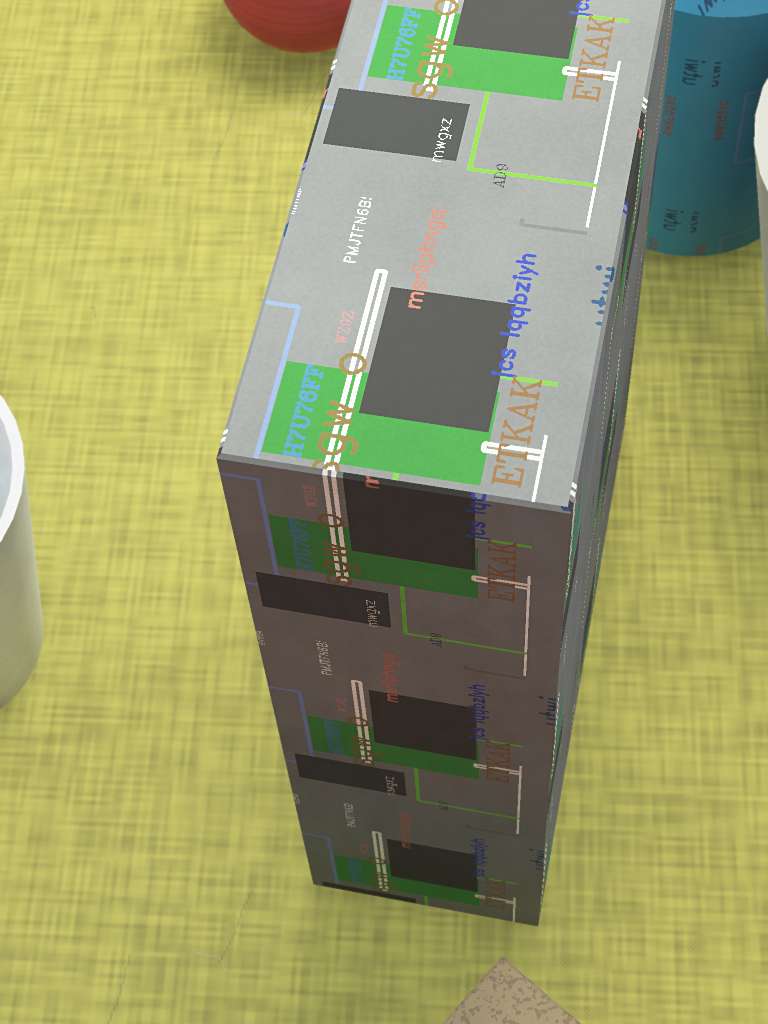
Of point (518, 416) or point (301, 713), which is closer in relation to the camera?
point (518, 416)

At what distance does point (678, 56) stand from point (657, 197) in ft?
0.21

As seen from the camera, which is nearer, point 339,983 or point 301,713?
point 301,713

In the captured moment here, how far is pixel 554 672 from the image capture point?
382 millimetres

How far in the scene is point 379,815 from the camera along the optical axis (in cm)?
47.2

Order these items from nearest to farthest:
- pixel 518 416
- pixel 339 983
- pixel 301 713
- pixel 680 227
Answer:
pixel 518 416 < pixel 301 713 < pixel 339 983 < pixel 680 227

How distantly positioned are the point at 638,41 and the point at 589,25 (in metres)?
0.01

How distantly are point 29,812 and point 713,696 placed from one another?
20.0cm

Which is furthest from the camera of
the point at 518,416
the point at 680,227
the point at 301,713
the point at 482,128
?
the point at 680,227

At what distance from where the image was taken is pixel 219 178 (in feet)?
2.17

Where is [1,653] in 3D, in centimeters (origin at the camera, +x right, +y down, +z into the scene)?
(-10.7, 4.0, 53.2)

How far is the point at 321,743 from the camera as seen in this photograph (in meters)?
0.44

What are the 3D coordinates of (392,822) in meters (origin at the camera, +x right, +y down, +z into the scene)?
(0.002, 0.077, 0.474)

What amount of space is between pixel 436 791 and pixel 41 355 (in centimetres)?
24.6

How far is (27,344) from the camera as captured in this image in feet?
2.06

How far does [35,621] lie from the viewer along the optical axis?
552 mm

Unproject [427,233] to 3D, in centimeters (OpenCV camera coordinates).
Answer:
(0.8, -5.2, 35.8)

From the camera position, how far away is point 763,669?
1.828 feet

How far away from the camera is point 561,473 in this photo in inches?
13.00

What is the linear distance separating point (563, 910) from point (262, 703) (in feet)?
0.35

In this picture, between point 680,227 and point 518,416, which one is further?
point 680,227

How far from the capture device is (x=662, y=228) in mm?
618

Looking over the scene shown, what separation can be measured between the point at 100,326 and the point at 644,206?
0.769 feet
